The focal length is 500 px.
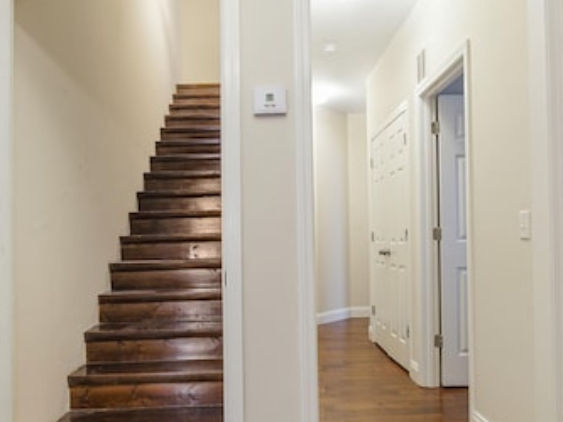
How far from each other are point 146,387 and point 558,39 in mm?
2468

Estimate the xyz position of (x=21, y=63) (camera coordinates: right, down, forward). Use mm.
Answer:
(-1148, -648, 2323)

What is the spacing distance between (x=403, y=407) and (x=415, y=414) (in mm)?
127

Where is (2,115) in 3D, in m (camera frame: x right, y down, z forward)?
(-0.94, -0.32, 1.77)

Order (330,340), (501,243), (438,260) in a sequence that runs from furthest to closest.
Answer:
1. (330,340)
2. (438,260)
3. (501,243)

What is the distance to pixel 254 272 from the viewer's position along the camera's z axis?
5.82ft

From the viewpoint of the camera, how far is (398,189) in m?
4.13

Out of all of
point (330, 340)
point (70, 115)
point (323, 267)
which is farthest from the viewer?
point (323, 267)

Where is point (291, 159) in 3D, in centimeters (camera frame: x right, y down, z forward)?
(4, -18, 180)

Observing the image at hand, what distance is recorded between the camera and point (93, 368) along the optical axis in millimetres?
2812

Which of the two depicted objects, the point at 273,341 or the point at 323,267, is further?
the point at 323,267

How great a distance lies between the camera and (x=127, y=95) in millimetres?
4086

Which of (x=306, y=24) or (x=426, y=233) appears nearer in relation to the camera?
(x=306, y=24)

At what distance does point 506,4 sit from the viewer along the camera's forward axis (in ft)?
7.59

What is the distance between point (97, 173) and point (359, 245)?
13.5ft

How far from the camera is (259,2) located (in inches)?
72.2

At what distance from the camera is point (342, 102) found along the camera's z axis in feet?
21.1

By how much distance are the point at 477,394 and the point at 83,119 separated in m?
2.77

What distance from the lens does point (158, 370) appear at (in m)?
2.73

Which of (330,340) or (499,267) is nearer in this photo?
(499,267)

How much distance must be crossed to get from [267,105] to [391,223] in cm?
280

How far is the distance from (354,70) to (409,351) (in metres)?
2.91

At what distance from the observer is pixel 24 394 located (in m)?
2.21
